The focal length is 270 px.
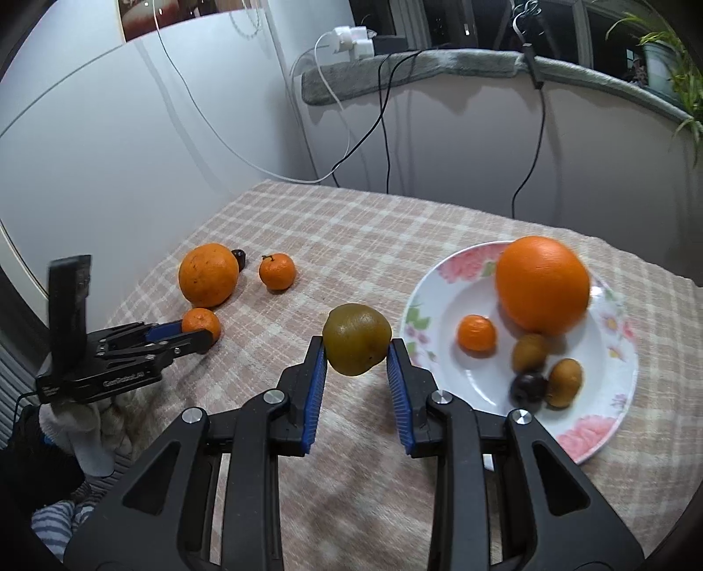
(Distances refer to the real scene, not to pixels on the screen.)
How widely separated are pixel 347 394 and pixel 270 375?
0.211ft

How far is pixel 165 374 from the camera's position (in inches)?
8.17

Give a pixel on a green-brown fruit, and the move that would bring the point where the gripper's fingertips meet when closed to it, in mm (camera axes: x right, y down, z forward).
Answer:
[356, 338], offset (0, -11, -21)

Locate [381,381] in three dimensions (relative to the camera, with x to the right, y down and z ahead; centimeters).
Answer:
(1.9, 7.2, 17.9)

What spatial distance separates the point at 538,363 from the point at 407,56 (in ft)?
1.451

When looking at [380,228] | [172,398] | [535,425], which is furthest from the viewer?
[380,228]

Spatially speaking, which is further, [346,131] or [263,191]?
[346,131]

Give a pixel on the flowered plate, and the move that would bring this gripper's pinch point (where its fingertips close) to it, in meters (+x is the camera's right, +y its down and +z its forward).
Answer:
(444, 286), offset (0.066, -0.030, 0.065)

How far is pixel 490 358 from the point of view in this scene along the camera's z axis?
16.6cm

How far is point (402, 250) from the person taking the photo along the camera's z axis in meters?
0.273

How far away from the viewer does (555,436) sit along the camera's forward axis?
10.2cm

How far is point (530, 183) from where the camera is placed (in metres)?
0.357

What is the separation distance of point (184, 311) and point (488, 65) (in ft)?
1.708

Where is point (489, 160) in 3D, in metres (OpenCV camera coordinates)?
(0.224, -0.194, 0.378)

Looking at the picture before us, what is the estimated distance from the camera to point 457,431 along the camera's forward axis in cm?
6.3

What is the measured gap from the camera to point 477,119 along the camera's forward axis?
341 millimetres

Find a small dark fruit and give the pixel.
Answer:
(240, 257)

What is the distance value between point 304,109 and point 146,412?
2.009 feet

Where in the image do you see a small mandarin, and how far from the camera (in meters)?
(477,333), 0.163 meters

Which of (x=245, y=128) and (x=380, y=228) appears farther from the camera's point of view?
(x=245, y=128)

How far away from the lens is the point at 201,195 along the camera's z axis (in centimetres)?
42.4
